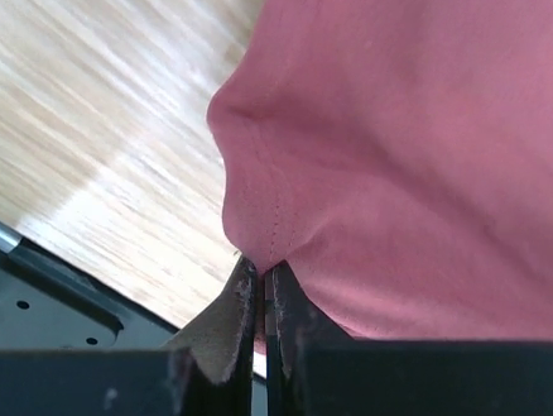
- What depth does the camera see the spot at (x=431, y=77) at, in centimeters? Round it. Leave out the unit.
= 18
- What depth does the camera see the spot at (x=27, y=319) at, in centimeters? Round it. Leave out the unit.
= 26
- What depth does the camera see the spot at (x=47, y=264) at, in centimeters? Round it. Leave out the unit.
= 24
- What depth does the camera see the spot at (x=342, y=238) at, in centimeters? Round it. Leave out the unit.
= 21
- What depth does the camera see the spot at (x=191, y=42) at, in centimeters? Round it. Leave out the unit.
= 18
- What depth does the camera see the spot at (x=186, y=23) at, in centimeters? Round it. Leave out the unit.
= 18
